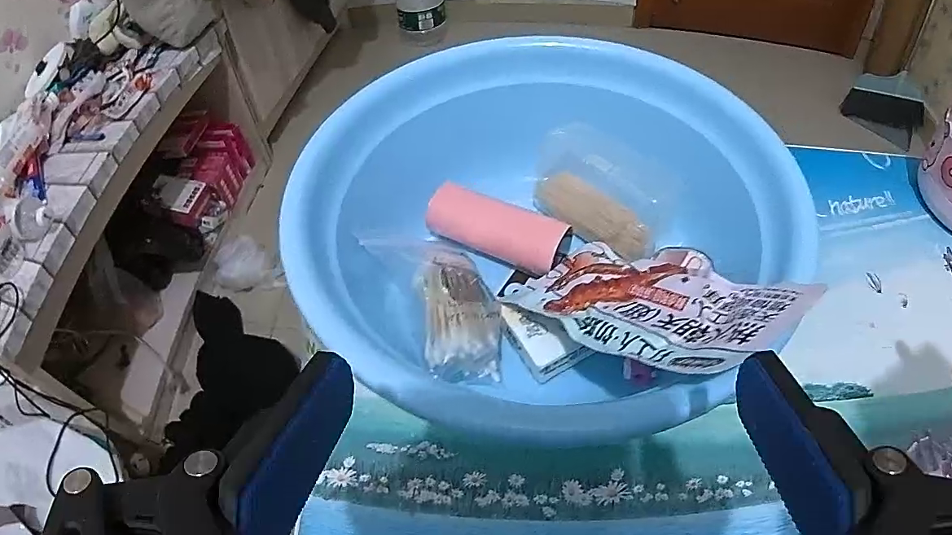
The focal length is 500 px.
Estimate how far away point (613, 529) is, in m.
0.200
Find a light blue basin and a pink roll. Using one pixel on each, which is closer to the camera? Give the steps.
Light blue basin: pixel (333, 167), depth ≈ 24.2 cm
Pink roll: pixel (493, 226), depth ≈ 28.9 cm
Comparison: 24.2 < 28.9
Answer: light blue basin
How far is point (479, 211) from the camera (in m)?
0.294
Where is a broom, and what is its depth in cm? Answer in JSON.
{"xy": [892, 85], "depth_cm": 124.8}
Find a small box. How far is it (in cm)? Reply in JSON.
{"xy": [541, 344], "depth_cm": 24.3}
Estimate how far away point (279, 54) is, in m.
1.109
